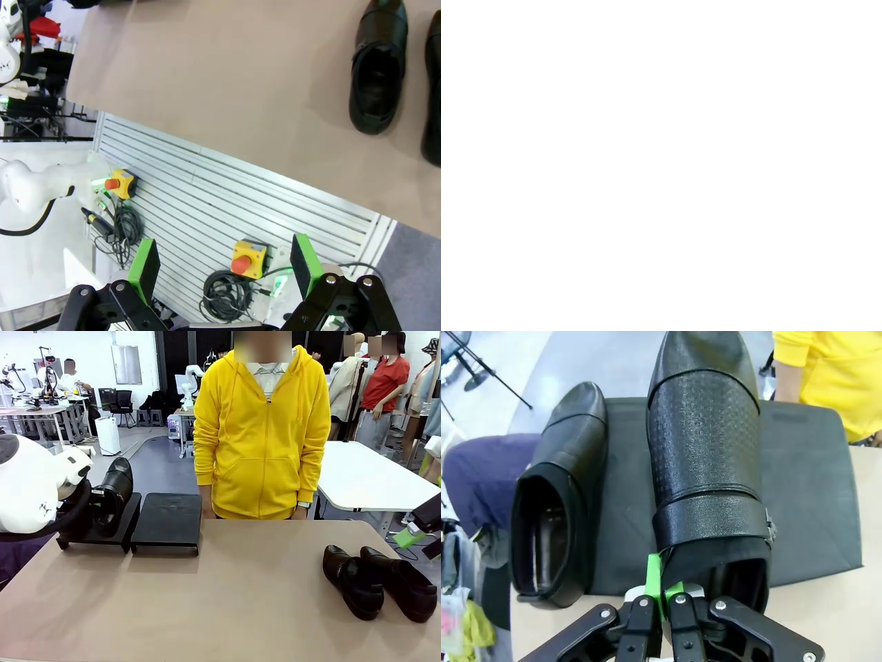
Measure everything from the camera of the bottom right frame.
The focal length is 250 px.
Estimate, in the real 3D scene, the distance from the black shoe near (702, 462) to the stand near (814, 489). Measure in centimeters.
25.4 cm

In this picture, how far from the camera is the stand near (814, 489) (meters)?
0.294 m

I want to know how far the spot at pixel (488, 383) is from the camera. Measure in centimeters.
187.3 cm

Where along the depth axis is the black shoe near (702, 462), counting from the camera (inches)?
4.6 in

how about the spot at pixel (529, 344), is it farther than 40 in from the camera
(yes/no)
yes

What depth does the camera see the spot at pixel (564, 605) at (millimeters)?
203 mm

